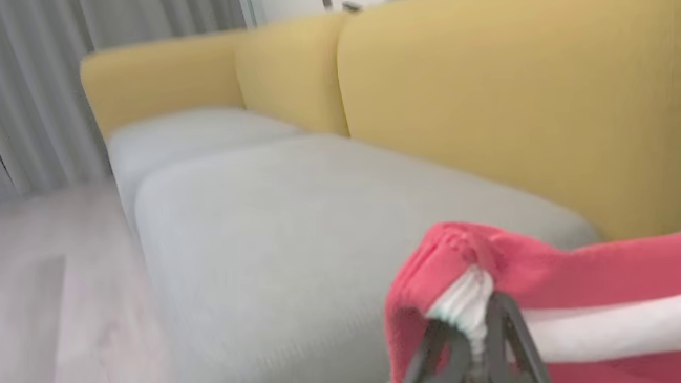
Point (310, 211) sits 32.8 in from the camera.
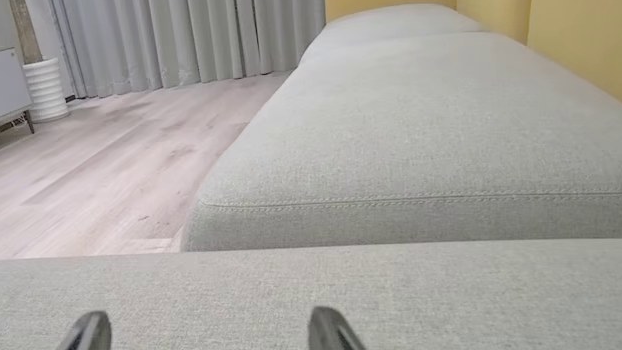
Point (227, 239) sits 22.2 in from the camera.
